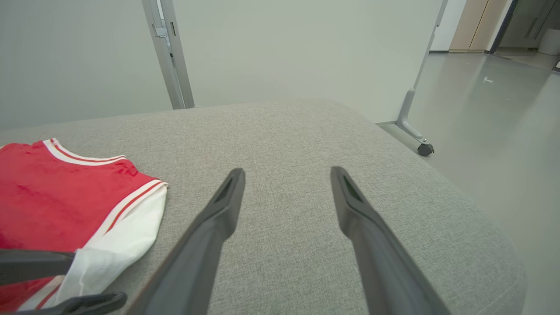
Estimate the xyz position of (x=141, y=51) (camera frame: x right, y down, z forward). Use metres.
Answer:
(-0.407, -0.313, 0.626)

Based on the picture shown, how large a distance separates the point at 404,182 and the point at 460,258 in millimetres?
101

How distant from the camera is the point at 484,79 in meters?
2.161

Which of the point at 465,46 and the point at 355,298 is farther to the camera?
the point at 465,46

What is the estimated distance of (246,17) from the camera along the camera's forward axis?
2.151 feet

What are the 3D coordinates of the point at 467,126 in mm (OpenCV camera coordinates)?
(1230, -198, 1376)

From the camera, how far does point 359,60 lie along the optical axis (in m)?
0.837

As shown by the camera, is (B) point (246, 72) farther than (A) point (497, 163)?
No

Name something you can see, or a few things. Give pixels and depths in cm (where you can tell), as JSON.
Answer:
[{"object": "garment", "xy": [53, 196], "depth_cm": 22.2}, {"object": "wheeled frame post", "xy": [420, 149]}]

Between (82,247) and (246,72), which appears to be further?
(246,72)

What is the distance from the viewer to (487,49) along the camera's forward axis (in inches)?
134.50

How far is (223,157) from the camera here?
11.75 inches

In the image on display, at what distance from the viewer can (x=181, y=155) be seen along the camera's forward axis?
300 millimetres

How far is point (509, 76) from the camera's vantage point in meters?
2.281

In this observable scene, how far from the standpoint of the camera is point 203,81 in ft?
2.395

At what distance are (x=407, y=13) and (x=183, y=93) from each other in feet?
2.840

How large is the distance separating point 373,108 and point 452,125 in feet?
2.645

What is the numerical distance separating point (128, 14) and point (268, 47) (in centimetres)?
40.5
